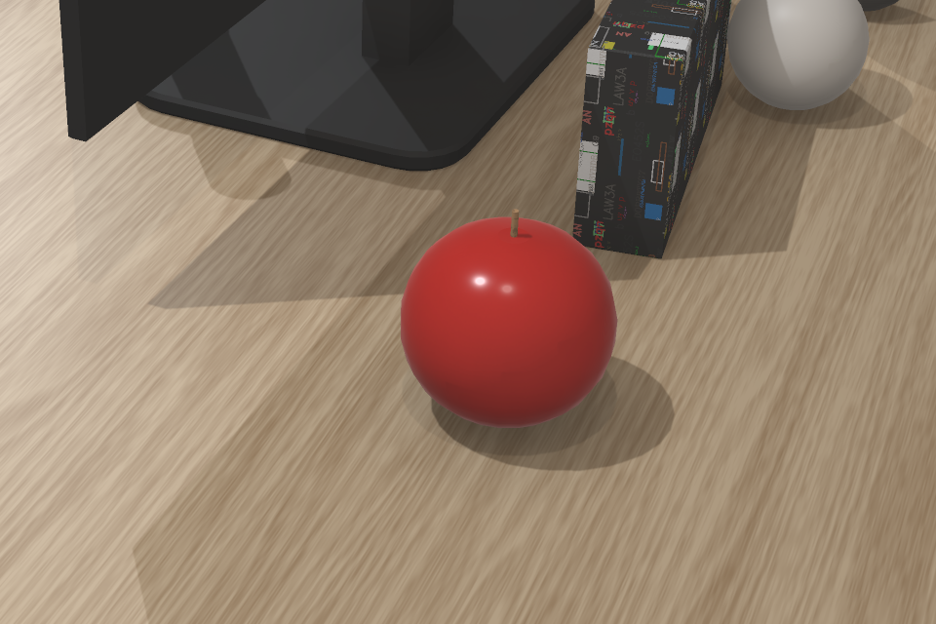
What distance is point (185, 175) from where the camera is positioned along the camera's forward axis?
2.988 ft

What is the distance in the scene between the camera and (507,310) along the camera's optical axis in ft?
2.34

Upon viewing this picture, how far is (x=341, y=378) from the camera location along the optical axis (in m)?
0.78

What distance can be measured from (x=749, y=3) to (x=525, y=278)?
0.30m

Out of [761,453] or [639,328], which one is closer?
[761,453]

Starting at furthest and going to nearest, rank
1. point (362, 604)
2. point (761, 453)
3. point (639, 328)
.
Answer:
point (639, 328)
point (761, 453)
point (362, 604)

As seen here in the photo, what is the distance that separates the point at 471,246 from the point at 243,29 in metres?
0.33

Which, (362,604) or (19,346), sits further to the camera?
(19,346)

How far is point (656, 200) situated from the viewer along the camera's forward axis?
0.85 meters

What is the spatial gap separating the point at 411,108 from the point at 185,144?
0.346 ft

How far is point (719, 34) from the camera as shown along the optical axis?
95.0 centimetres

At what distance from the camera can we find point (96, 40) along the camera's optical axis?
0.76m

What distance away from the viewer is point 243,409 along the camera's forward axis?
76.2 centimetres

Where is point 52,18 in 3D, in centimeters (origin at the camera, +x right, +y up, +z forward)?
(-21.1, 14.9, 104.4)

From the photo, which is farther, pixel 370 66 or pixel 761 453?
pixel 370 66

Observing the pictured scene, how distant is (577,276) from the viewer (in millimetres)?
727

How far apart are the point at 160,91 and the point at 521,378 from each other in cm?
31.5

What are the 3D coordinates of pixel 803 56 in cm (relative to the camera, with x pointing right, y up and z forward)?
(15.5, 11.8, 95.0)

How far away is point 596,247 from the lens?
0.87 metres

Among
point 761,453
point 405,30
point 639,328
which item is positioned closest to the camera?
point 761,453

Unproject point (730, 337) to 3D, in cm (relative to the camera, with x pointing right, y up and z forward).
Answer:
(10.5, -1.0, 81.8)

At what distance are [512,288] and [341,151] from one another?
23.4 cm

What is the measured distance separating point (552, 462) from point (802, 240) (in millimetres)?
202
